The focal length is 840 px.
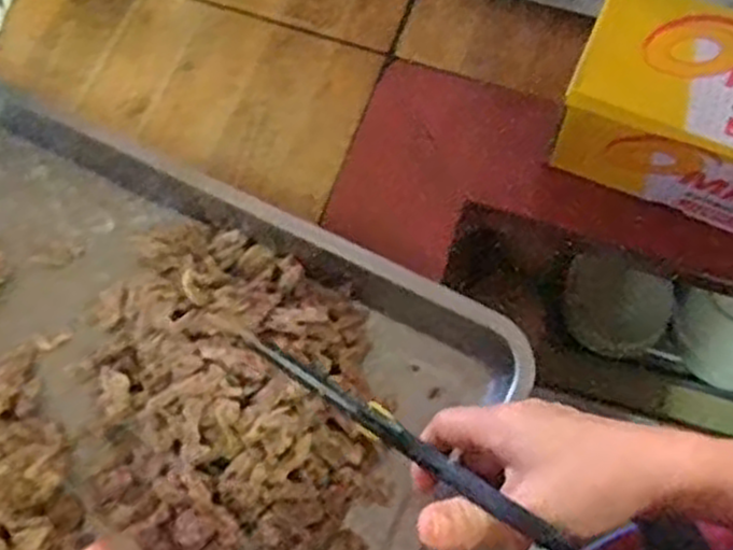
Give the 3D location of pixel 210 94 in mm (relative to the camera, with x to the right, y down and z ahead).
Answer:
(-117, -139, 647)

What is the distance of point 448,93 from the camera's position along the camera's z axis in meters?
0.64

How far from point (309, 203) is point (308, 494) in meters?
0.20

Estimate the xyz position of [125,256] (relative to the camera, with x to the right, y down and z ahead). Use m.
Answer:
(-0.159, -0.016, 0.598)

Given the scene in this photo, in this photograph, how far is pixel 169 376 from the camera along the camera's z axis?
539 mm

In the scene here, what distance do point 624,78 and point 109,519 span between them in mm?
410

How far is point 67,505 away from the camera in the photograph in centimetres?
56.2

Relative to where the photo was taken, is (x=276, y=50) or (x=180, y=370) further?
(x=276, y=50)

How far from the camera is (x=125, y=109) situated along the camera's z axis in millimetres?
643

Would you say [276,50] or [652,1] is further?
[276,50]

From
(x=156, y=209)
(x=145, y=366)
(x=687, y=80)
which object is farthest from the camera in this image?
(x=156, y=209)

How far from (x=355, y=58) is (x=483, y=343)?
244mm

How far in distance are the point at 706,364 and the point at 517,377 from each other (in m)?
0.72

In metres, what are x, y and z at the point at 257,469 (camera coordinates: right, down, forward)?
(-0.061, 0.111, 0.533)

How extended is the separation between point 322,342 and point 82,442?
15.9 cm

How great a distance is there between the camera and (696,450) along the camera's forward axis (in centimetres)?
38.7

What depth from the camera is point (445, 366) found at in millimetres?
561

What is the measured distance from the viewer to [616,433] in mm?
405

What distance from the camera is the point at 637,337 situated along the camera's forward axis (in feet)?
3.81

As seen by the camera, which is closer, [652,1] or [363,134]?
[652,1]

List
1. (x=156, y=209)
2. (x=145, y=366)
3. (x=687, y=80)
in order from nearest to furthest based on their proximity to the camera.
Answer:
1. (x=687, y=80)
2. (x=145, y=366)
3. (x=156, y=209)

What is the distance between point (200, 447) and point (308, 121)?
0.24 m

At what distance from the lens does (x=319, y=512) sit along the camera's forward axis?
21.26 inches
